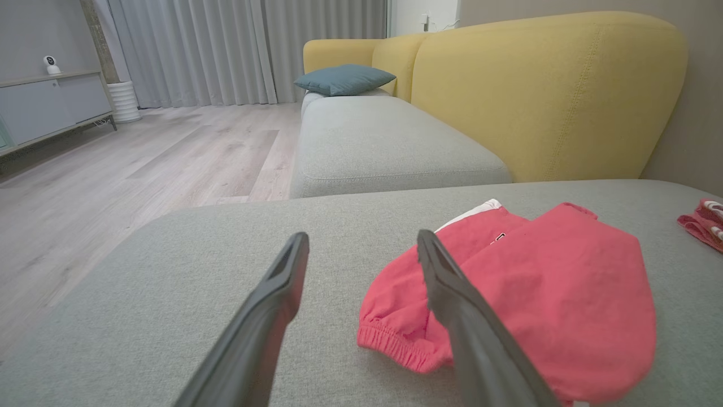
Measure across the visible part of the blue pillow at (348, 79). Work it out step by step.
True size ≈ 65.5 cm
Opposite edges: (294, 82), (395, 78)
Apparent size = √((395 - 294)² + (82 - 78)²) = 101 px
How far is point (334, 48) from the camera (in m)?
2.553
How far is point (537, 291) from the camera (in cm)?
23.0
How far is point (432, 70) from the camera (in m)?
1.256
